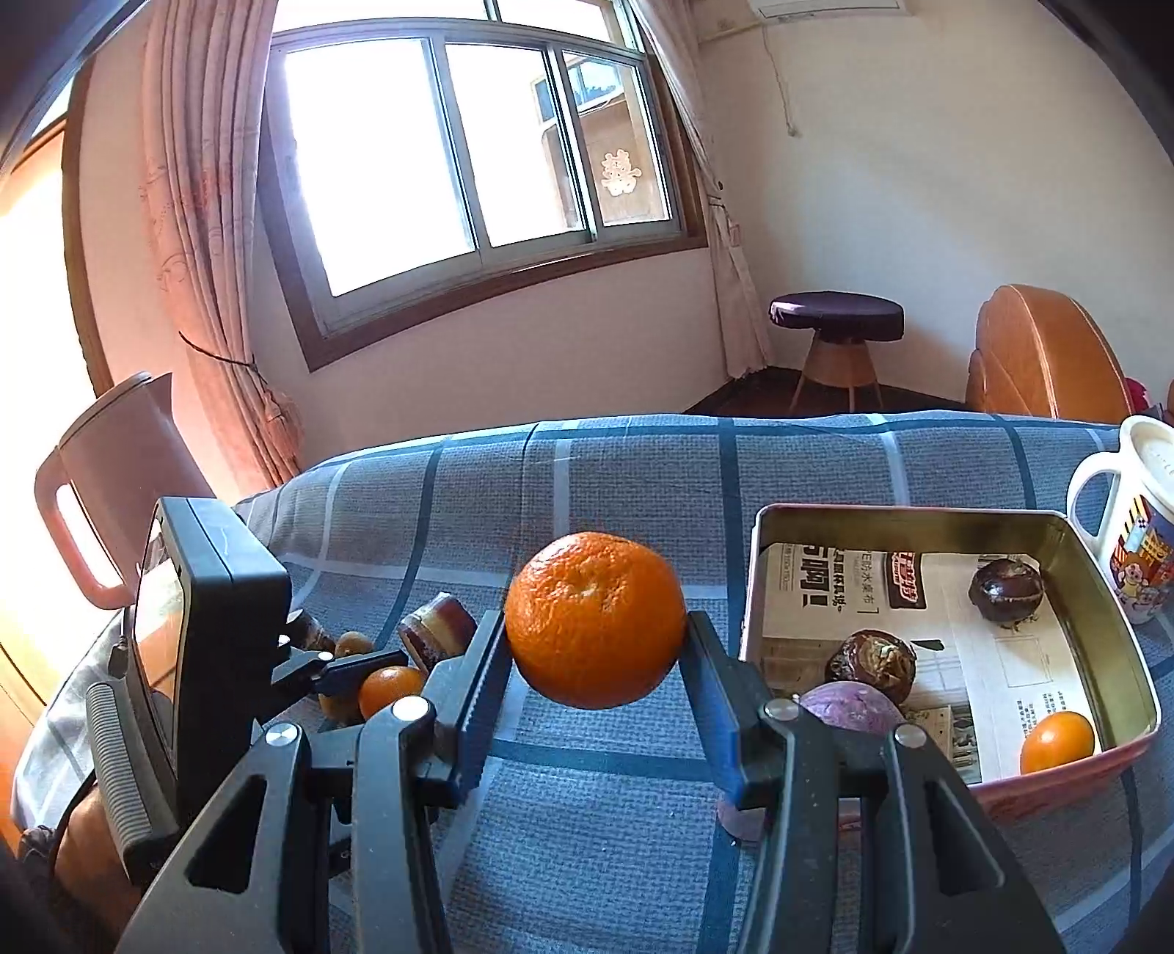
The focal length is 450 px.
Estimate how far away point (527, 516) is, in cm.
28.9
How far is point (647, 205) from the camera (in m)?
1.730
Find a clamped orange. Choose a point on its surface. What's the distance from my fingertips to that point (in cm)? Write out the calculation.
Where the fingertips would meet: pixel (595, 629), depth ≈ 12.9 cm
Clamped orange: pixel (596, 618), depth ≈ 9.9 cm
Ahead = object depth − fingertip depth = 9.9 − 12.9 = -3.0 cm
Right of the fingertips ≈ 0.0 cm
Down from the fingertips ≈ -1.1 cm
Distance = √(ahead² + right² + down²) = √((-3.0)² + 0.0² + (-1.1)²) = 3.2 cm
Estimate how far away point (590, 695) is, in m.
0.098
